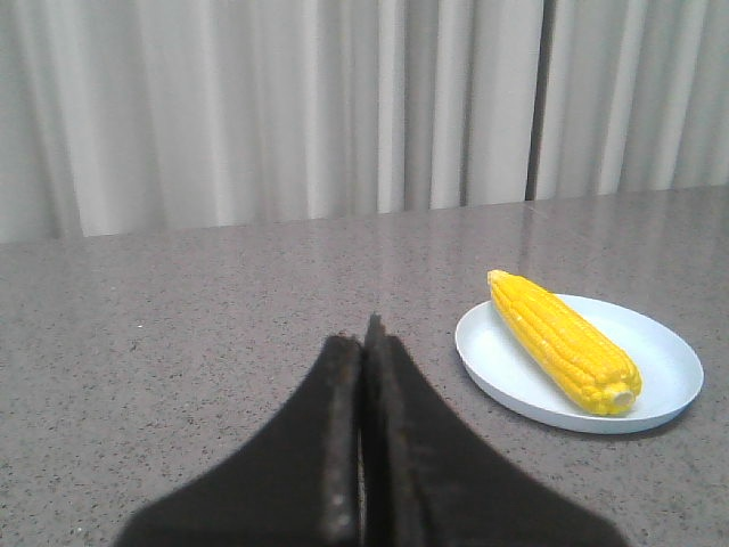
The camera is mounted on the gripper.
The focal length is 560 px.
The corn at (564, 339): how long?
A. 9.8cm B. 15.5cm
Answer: B. 15.5cm
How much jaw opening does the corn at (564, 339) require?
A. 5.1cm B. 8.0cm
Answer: A. 5.1cm
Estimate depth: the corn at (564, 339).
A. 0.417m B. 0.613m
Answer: A. 0.417m
